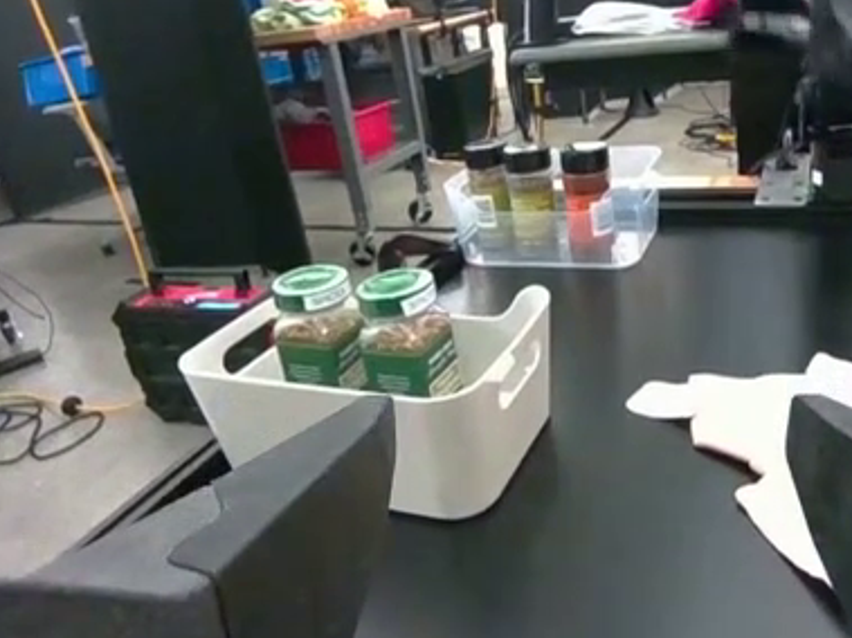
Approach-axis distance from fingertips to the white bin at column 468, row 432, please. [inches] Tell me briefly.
About 8.7 in, forward only.
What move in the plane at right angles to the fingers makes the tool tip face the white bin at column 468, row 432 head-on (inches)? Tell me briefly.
Roughly 1.6 in left and 5.2 in down.
